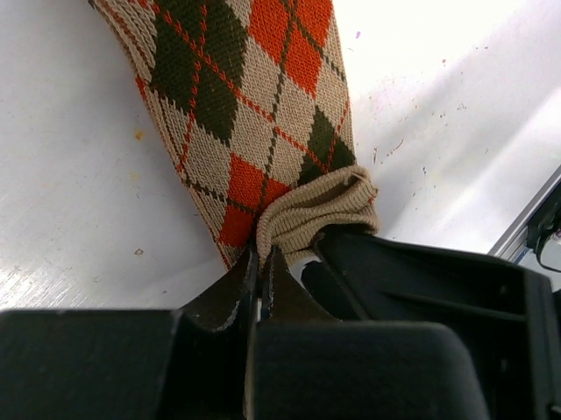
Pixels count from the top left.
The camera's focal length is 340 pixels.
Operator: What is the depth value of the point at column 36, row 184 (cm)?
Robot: 9.8
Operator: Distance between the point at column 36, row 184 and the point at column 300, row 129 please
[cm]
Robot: 9.0
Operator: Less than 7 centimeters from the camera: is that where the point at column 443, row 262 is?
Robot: nope
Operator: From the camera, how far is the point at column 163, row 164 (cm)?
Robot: 11.7
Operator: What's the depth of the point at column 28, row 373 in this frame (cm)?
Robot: 3.1
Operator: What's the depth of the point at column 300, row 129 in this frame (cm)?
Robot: 13.5
